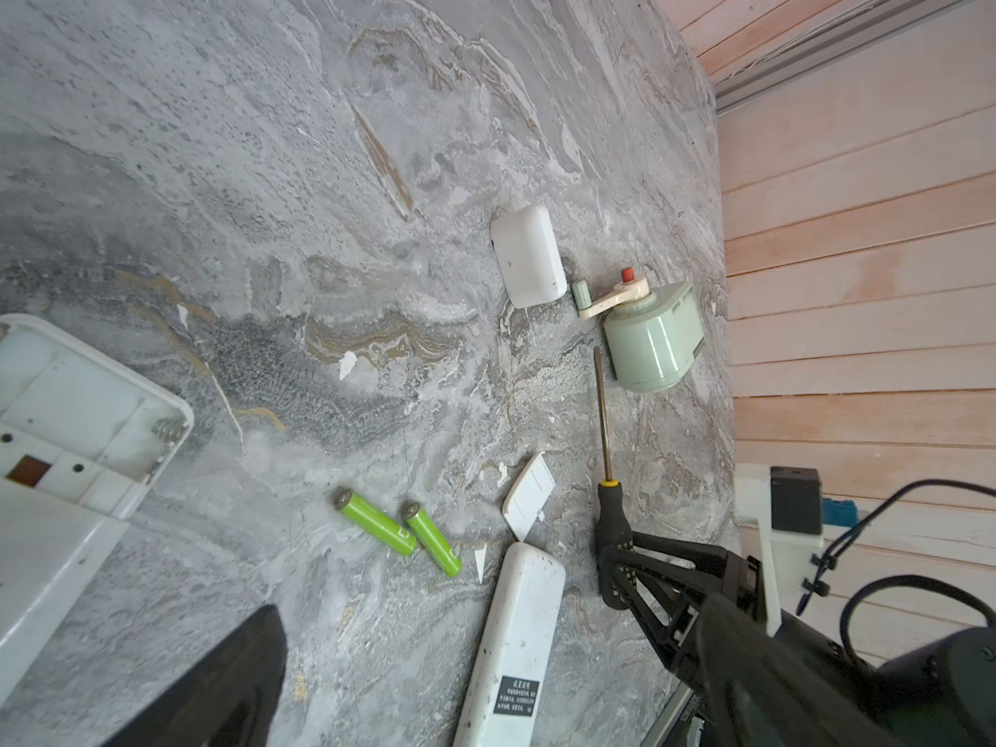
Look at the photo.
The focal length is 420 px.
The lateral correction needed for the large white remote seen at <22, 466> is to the left.
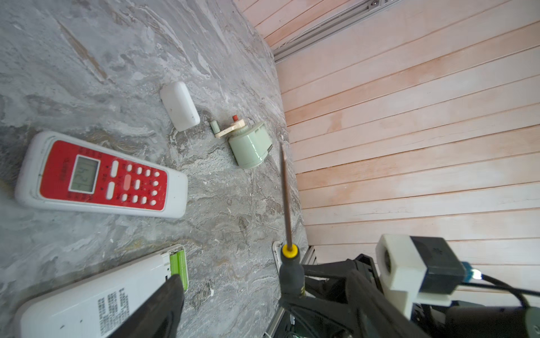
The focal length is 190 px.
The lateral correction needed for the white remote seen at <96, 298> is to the left.
